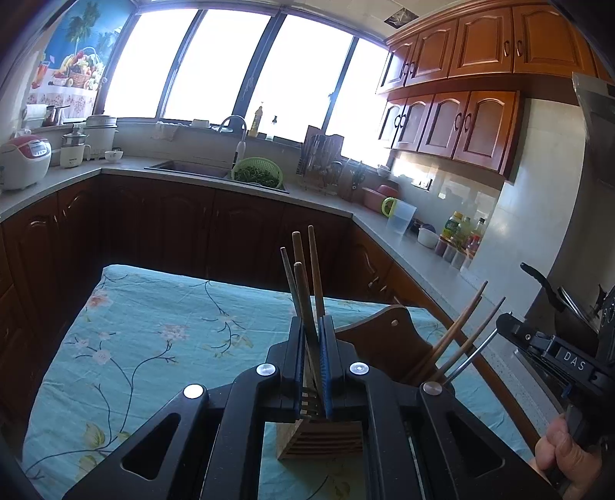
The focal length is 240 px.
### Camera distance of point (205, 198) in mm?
1119 mm

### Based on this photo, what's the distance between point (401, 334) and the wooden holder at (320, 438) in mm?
122 mm

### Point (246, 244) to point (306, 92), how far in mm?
1271 mm

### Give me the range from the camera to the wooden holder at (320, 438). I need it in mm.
176 mm

